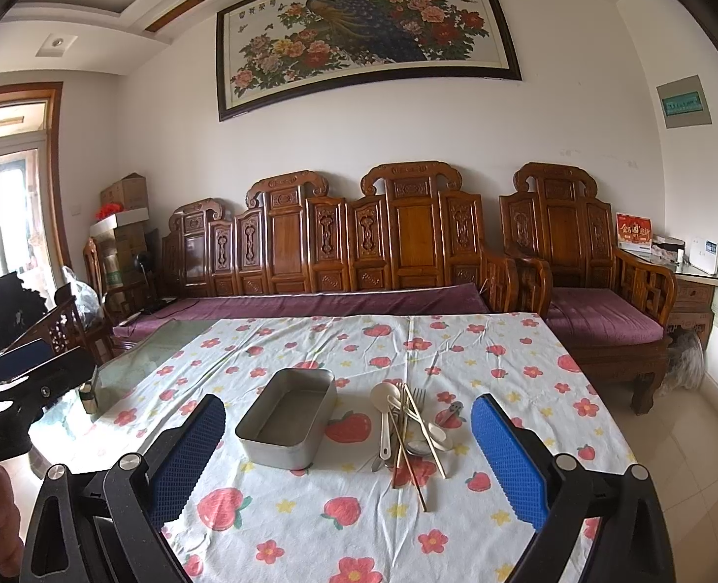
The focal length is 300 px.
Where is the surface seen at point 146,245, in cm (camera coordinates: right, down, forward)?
(-158.6, -37.4, 185.7)

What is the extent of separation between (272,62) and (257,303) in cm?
147.9

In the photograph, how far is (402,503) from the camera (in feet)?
1.04

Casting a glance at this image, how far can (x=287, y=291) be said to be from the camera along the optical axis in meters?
1.68

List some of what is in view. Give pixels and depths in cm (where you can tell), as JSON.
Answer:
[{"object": "strawberry-print tablecloth", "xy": [350, 524], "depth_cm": 29.4}, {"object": "glass table", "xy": [163, 340]}, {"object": "empty grey metal tin", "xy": [289, 420], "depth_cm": 50.2}]

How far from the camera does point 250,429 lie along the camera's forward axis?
444 millimetres

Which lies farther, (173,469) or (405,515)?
(405,515)

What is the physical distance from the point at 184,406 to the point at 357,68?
1738 millimetres

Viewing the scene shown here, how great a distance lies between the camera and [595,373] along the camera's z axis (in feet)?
2.71

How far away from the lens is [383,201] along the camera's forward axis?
4.993 ft

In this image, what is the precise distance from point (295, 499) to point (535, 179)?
166.4 centimetres

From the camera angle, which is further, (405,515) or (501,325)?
(501,325)

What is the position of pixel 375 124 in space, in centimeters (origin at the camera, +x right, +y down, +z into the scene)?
(9.2, -90.3, 146.4)

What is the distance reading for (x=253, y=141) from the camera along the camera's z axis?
1.62 m

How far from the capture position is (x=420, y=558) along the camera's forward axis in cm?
23.6

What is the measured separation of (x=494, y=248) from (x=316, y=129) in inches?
45.00

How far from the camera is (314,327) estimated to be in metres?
0.89
